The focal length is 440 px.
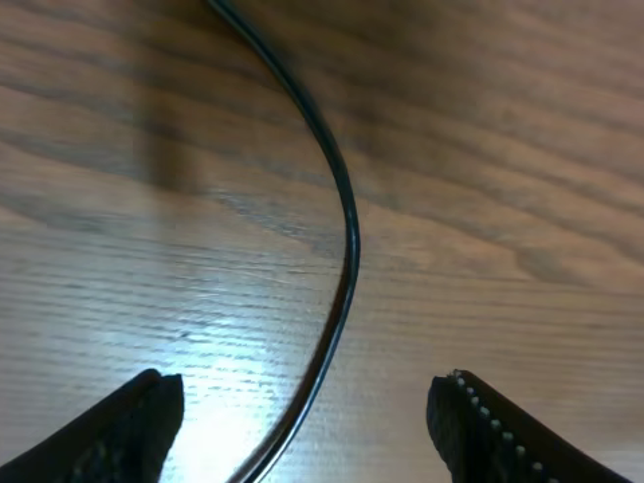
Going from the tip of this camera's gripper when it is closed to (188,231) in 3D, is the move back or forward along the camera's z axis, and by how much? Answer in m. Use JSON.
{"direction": "forward", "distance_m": 0.044}

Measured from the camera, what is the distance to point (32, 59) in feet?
0.39

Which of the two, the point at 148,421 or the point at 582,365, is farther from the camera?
the point at 582,365

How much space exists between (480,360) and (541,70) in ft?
0.37

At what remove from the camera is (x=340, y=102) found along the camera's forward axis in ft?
0.46

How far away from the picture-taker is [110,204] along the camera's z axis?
132 mm

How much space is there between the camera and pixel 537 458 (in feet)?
0.21

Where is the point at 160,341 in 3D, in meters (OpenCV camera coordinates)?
(-0.055, 0.034, 0.147)

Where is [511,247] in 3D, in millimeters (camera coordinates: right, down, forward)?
(73, 2, 169)

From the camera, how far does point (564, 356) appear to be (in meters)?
0.19

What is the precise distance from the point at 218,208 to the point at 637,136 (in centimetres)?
15.9

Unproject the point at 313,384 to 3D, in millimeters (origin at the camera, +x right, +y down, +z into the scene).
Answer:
(-3, 53, 163)

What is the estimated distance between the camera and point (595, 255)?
0.18 metres

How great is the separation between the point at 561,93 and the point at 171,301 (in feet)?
0.51

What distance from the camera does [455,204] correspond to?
0.16 m

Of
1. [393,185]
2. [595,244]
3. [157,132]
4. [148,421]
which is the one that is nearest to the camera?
[148,421]

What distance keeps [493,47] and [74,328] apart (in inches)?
6.55

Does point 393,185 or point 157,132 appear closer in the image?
point 157,132

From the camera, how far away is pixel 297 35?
13.1cm

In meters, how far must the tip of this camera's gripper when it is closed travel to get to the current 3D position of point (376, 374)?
0.08

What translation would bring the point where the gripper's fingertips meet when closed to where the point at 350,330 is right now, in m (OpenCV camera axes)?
(0.015, -0.001, 0.067)

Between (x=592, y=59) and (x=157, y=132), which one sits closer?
(x=157, y=132)

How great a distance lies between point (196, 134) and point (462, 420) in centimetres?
10.6

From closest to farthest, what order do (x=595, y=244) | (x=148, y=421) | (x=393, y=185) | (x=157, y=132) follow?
(x=148, y=421) < (x=157, y=132) < (x=393, y=185) < (x=595, y=244)

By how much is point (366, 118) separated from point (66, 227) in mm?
101

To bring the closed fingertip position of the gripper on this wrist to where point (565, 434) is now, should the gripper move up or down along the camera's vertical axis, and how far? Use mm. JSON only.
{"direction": "down", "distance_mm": 55}

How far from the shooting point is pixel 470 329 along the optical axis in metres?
0.17
